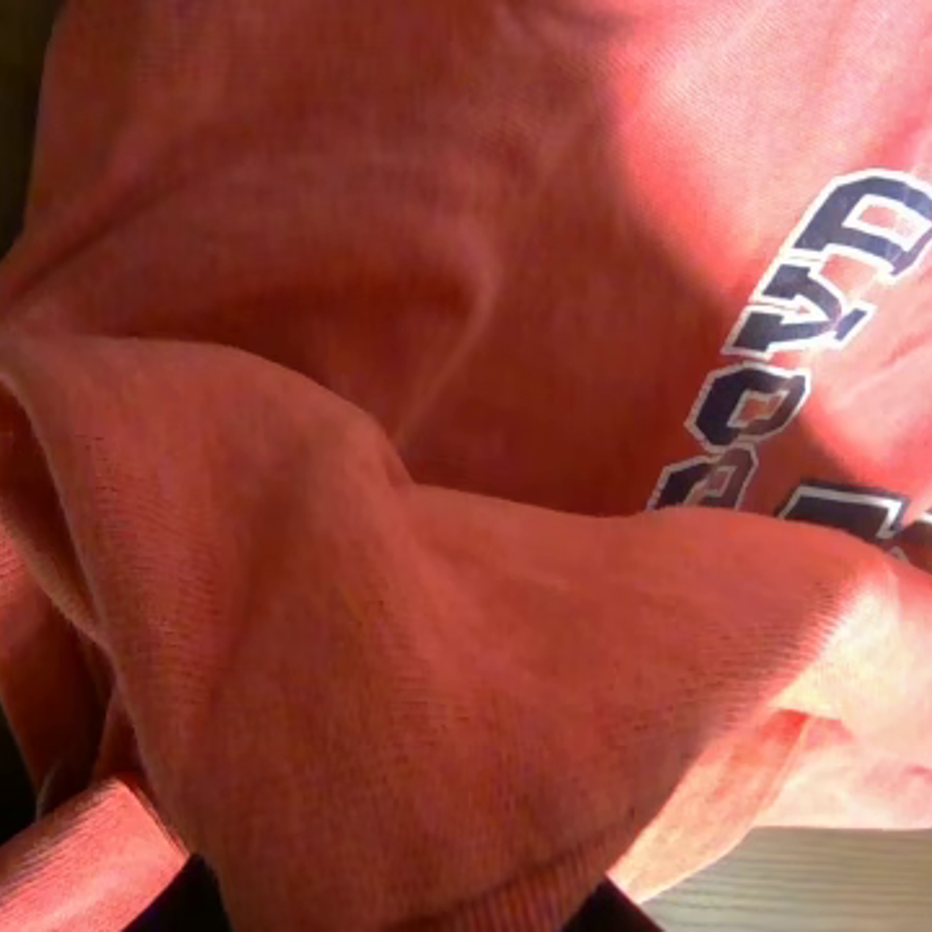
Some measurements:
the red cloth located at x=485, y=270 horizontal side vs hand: Right.
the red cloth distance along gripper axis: 0.07 m.
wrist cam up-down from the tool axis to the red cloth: 0.04 m up.
